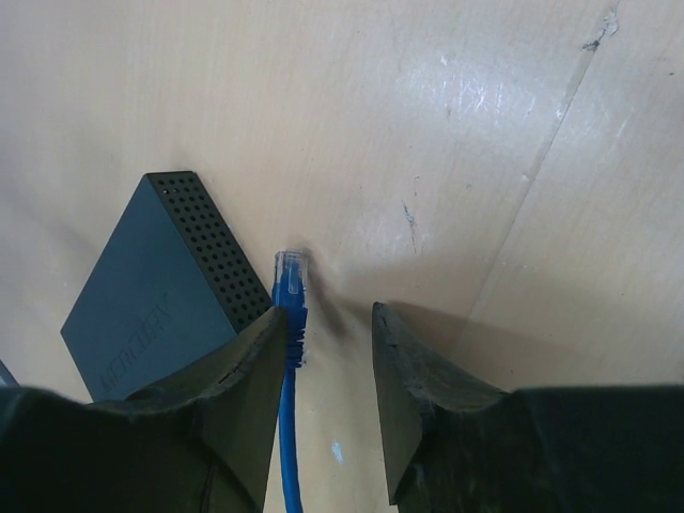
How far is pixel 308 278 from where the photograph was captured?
0.552 feet

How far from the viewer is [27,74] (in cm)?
27.7

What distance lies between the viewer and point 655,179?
0.322ft

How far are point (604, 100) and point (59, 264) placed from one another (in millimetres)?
347

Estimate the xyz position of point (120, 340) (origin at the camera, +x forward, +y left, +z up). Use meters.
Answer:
(0.220, 0.118, -0.042)

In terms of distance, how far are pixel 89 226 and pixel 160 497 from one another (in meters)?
0.263

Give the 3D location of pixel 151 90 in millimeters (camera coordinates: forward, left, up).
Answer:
(203, 93, 82)

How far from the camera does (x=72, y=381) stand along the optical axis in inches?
13.56

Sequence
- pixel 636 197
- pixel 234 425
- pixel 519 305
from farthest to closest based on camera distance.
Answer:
pixel 519 305, pixel 636 197, pixel 234 425

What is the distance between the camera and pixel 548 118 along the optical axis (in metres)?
0.108

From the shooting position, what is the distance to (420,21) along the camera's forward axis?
122 millimetres

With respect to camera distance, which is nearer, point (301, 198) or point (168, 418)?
point (168, 418)

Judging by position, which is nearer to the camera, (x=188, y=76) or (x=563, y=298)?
(x=563, y=298)

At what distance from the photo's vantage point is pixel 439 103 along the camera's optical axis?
12.4 cm

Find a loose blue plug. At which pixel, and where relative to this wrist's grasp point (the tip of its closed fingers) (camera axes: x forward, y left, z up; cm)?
(291,276), offset (1.1, 1.5, 1.3)

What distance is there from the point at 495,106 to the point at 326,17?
66 mm

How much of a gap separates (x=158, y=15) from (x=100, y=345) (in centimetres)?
17.4

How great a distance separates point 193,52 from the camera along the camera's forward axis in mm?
180
